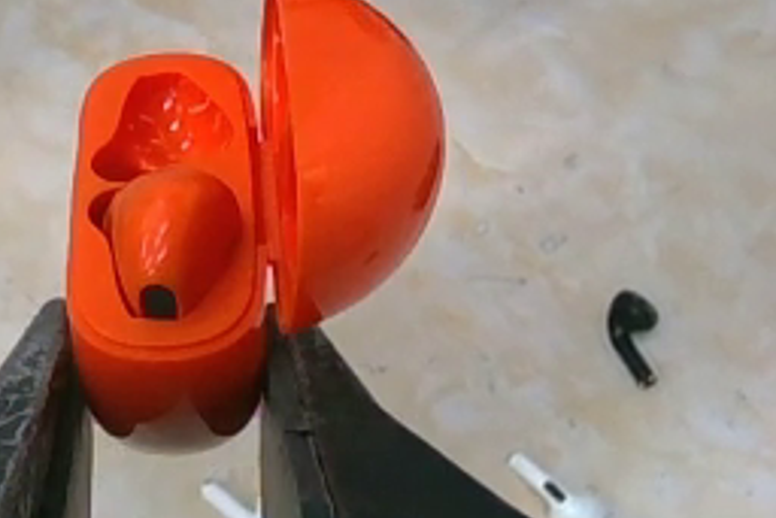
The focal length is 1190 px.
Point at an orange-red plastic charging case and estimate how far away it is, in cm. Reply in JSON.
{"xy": [334, 180], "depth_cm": 10.9}
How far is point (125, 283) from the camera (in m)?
0.12
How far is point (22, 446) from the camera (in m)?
0.10
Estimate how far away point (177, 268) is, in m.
0.11
